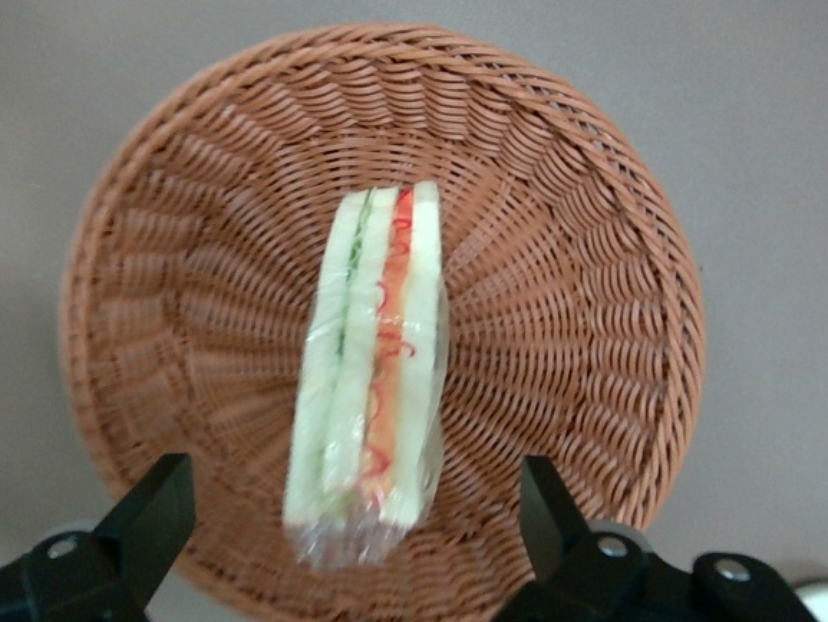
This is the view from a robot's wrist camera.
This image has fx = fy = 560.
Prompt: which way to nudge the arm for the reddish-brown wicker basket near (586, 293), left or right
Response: Right

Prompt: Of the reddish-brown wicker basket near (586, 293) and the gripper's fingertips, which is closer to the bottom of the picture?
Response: The gripper's fingertips

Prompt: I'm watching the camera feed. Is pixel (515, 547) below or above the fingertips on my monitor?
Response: Below

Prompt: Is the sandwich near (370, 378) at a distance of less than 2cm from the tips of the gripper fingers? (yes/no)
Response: No

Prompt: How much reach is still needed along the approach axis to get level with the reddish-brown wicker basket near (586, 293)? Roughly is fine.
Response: 11cm

